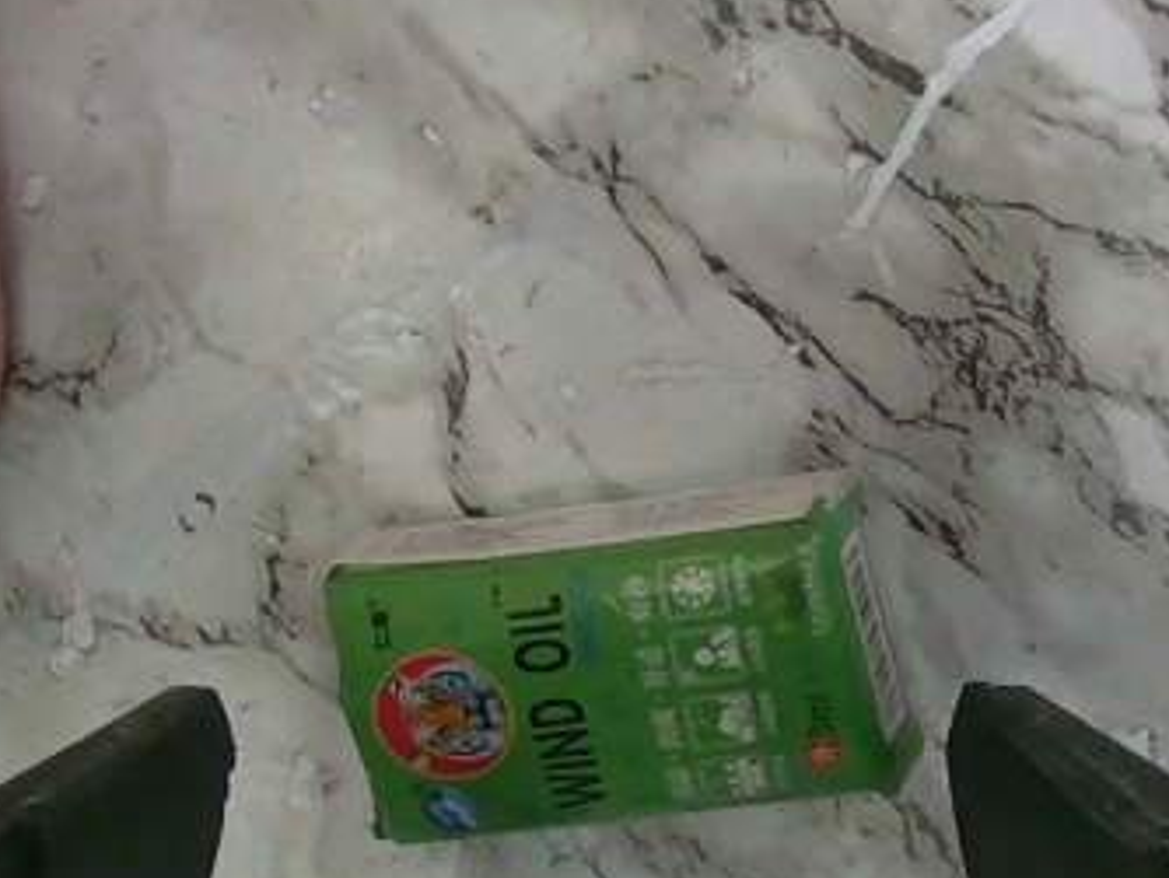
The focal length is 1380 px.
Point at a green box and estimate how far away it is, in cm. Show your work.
Position in the image: (649, 655)
Endpoints: (602, 506), (644, 815)
Span in the image = √((644 − 602)² + (815 − 506)²) = 312 px
True span ≈ 3.4 cm
Distance = focal length × true span / span in the image = 1380 × 3.4 / 312 = 15.0 cm
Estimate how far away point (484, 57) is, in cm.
14.4
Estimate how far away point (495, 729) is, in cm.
14.5
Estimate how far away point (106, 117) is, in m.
0.151
